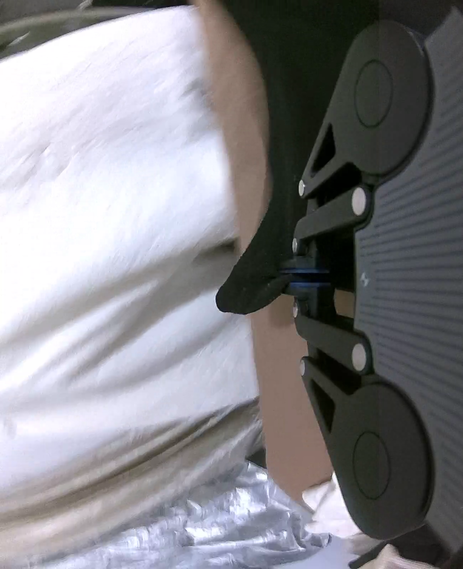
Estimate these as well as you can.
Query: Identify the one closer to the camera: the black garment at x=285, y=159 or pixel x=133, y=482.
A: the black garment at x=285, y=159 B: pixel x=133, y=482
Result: A
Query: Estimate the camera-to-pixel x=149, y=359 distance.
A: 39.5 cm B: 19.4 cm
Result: A
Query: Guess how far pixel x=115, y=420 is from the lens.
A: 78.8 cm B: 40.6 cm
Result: B
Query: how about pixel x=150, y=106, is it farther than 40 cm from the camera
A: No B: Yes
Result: A
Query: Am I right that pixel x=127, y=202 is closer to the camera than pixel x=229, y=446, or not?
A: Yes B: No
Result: A
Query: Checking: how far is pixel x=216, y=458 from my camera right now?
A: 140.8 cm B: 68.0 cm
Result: B
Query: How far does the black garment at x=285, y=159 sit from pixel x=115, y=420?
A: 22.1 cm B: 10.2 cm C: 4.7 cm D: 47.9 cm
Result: D
